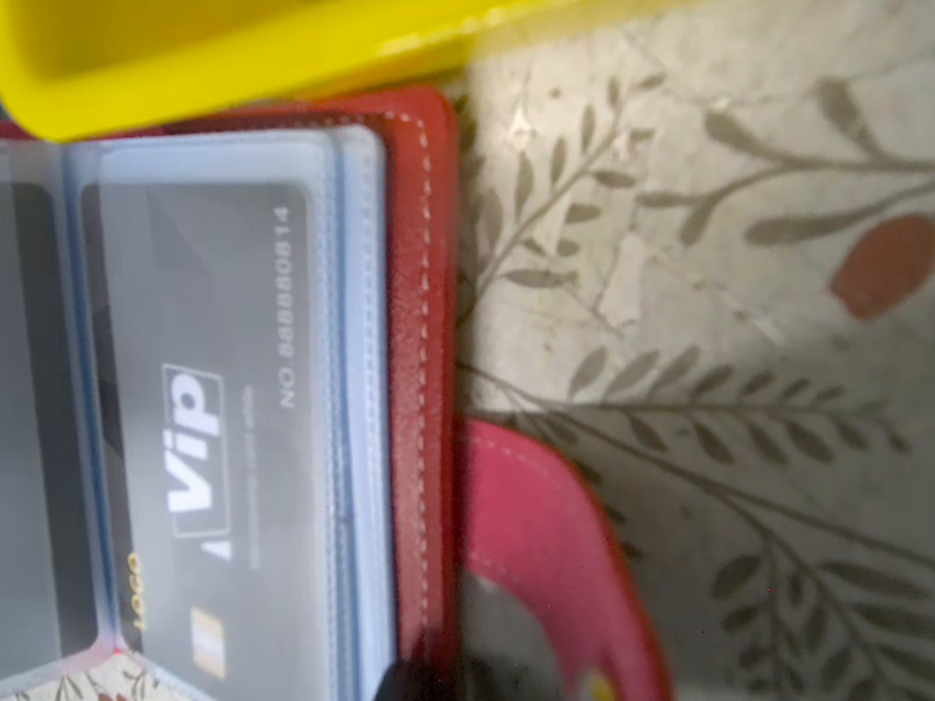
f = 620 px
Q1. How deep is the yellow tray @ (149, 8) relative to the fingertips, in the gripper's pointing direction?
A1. 2.0 cm

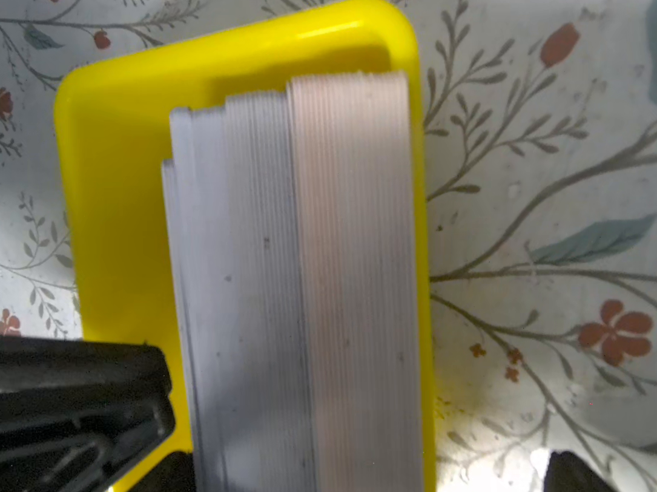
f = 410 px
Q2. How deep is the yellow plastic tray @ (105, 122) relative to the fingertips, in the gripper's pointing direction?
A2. 4.9 cm

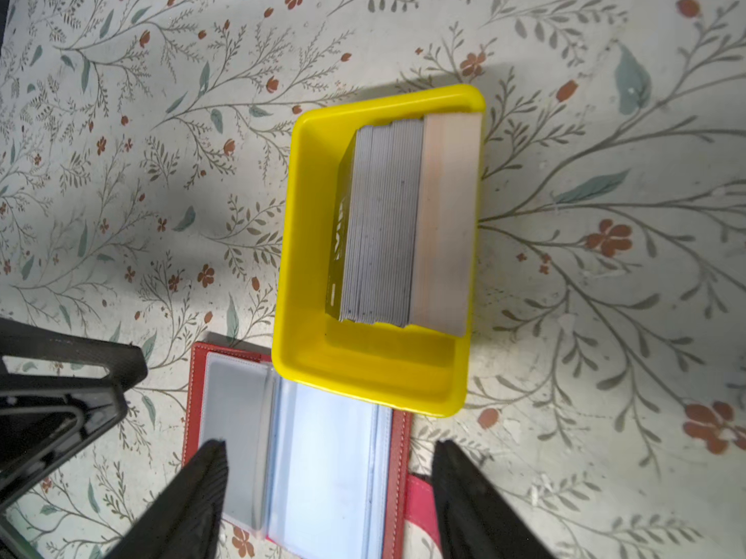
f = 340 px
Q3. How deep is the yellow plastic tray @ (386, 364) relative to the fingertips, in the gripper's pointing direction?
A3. 7.6 cm

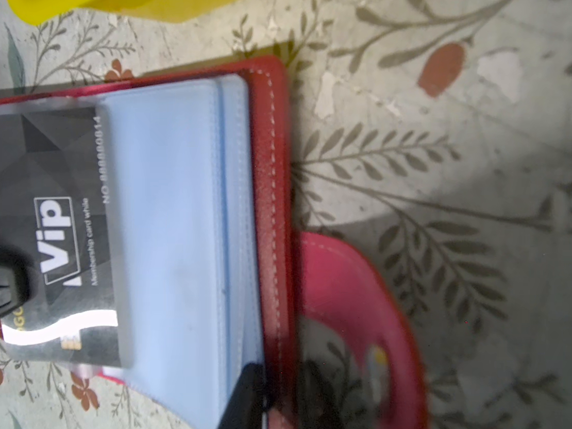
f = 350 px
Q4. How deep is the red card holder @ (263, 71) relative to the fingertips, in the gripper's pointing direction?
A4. 2.5 cm

